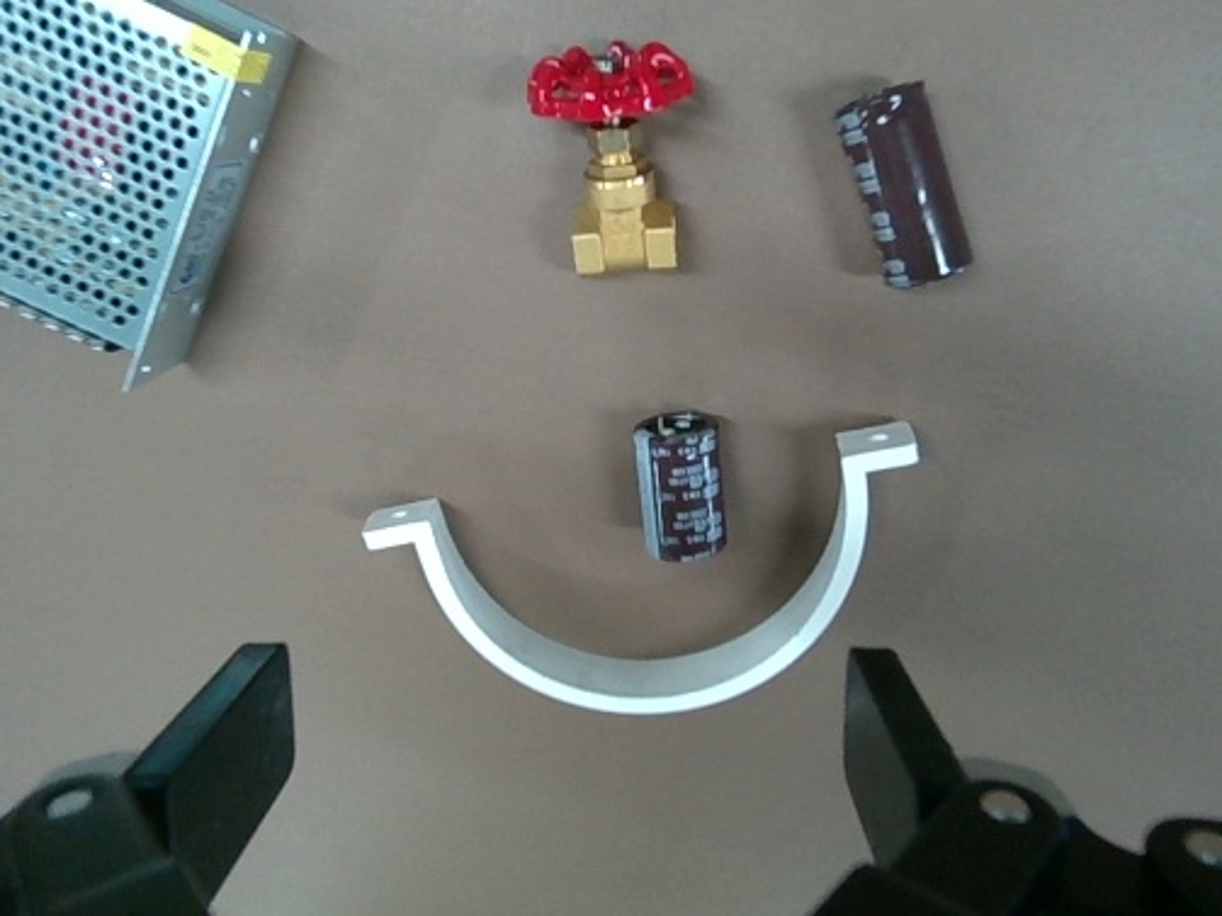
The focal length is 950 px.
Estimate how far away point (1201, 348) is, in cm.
32.8
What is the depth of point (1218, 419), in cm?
33.4
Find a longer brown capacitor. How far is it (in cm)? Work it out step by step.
Location: (907, 188)
Edge pixels: (875, 93), (932, 284)
Apparent size = √((932 − 875)² + (284 − 93)²) = 199 px
Physical size ≈ 6.3 cm
Distance = focal length × physical size ÷ apparent size = 950 × 6.3 ÷ 199 = 30.1 cm
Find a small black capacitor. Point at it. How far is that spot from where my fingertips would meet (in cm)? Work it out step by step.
Where the fingertips would meet: pixel (568, 699), depth ≈ 16.4 cm
Small black capacitor: pixel (679, 482), depth ≈ 32.3 cm
Ahead = object depth − fingertip depth = 32.3 − 16.4 = 15.9 cm
Right of the fingertips ≈ 2.8 cm
Down from the fingertips ≈ -1.5 cm
Total distance = √(ahead² + right² + down²) = √(15.9² + 2.8² + (-1.5)²) = 16.2 cm
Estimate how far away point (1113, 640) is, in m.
0.357
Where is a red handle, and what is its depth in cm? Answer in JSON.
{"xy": [615, 88], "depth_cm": 28.0}
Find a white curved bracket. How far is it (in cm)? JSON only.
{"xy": [642, 681], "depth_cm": 36.0}
